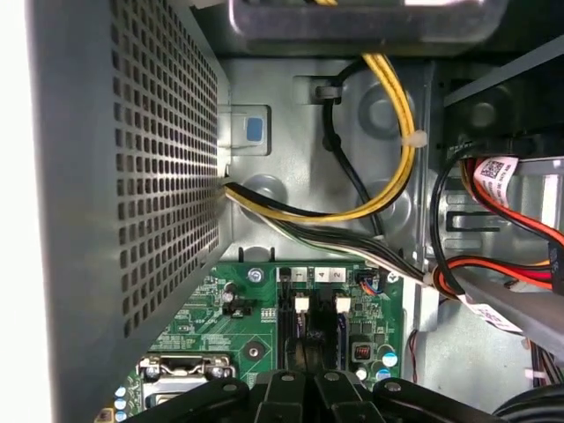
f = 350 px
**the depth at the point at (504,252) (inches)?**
7.5

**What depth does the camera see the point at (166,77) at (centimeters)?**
8.1

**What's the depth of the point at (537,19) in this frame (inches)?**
5.0

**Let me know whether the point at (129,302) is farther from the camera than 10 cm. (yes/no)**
No.

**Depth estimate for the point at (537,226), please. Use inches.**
4.4

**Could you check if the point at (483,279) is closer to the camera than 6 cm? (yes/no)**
No.

